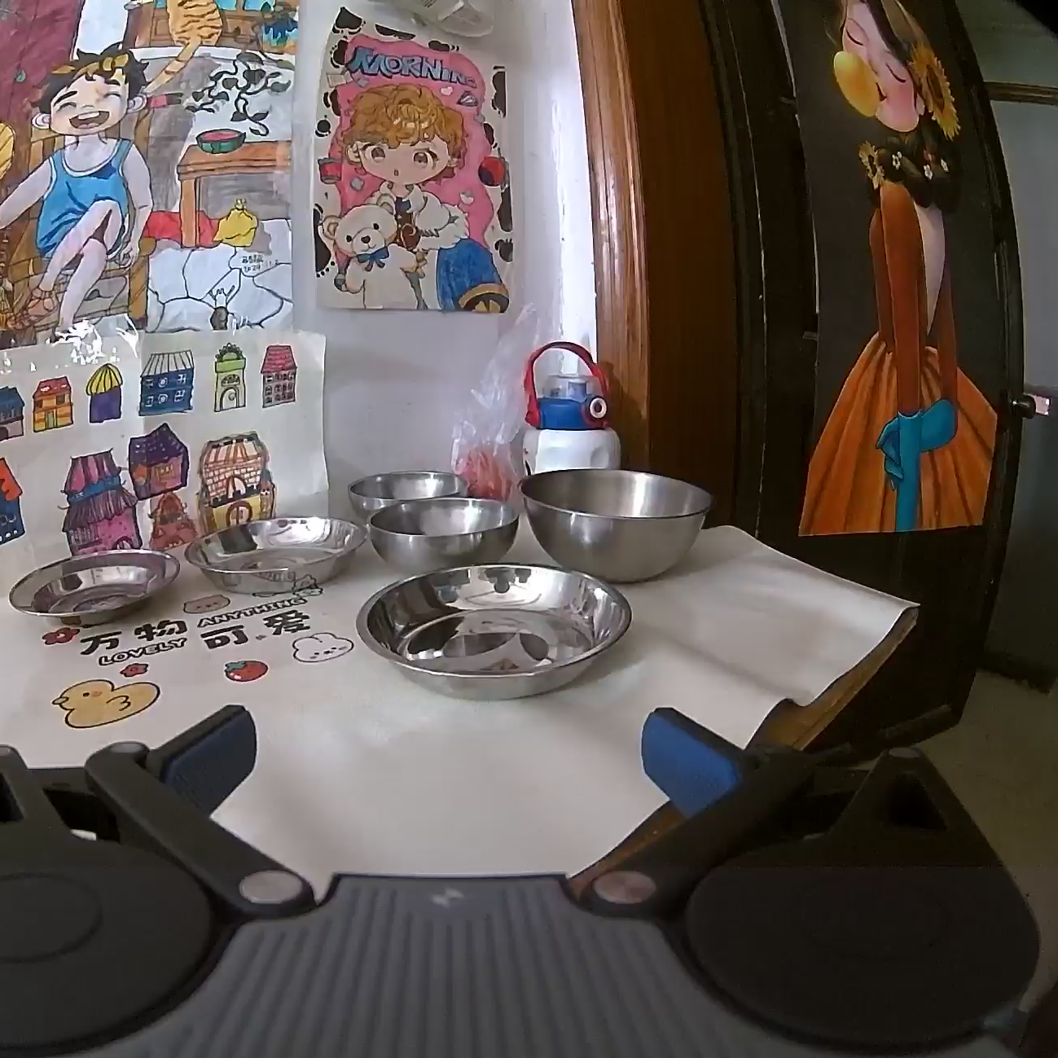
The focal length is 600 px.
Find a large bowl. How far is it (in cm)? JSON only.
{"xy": [615, 520], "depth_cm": 43.0}
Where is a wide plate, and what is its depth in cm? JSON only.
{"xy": [493, 632], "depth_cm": 40.1}
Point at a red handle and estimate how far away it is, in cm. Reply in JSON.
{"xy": [529, 387], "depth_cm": 64.6}
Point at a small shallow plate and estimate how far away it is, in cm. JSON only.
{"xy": [94, 581], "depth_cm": 49.8}
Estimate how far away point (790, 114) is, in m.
0.64
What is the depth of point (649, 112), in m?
0.58
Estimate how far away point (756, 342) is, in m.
0.76
